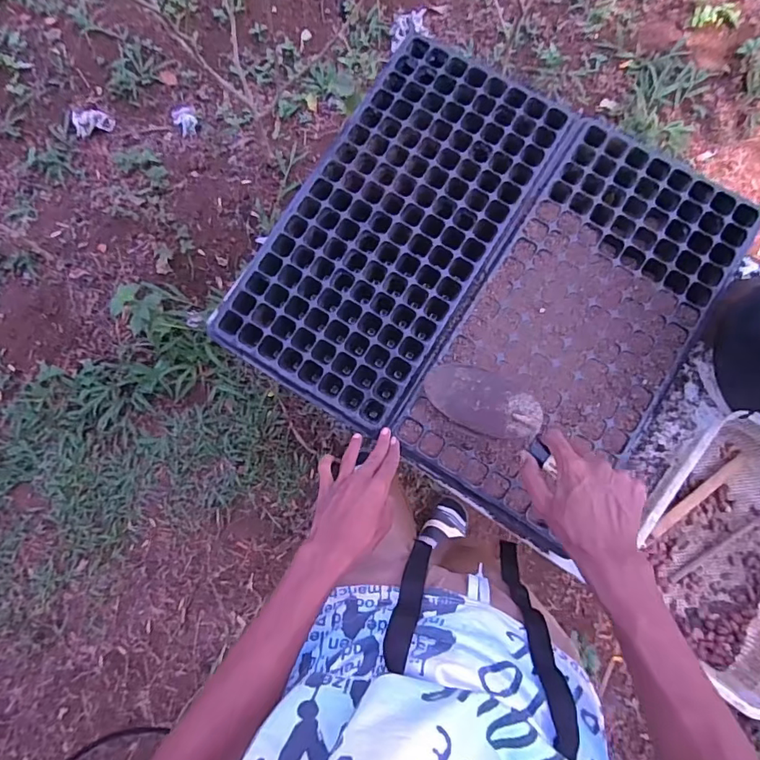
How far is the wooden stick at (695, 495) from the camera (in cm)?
63.6
